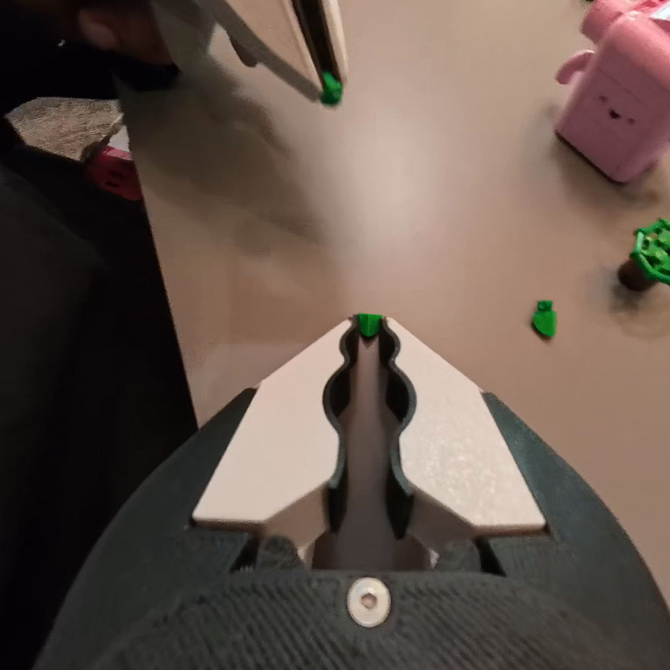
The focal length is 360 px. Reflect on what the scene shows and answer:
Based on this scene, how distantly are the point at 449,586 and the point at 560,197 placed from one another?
181 mm

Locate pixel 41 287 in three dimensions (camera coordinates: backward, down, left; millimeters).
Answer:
(-151, -17, 109)

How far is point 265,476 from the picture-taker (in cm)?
7.2

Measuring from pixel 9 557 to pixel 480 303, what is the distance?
18.5 centimetres

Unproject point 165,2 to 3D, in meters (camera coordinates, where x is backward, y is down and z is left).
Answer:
(-0.133, -0.110, 0.054)

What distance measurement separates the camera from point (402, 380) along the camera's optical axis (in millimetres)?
98

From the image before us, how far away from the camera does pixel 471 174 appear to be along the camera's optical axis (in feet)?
0.57

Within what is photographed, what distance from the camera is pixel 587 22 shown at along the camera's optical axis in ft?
0.48

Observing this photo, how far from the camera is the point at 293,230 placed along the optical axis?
175mm

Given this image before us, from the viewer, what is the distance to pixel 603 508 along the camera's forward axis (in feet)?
0.20

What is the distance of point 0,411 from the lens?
0.12m

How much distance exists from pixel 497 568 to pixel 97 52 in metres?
0.32

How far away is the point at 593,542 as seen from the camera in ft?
0.18

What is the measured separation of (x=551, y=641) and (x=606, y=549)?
0.02m

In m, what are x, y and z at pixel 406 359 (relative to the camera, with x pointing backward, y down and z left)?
(-0.104, 0.008, -0.022)

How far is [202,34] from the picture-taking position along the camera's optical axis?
0.440ft
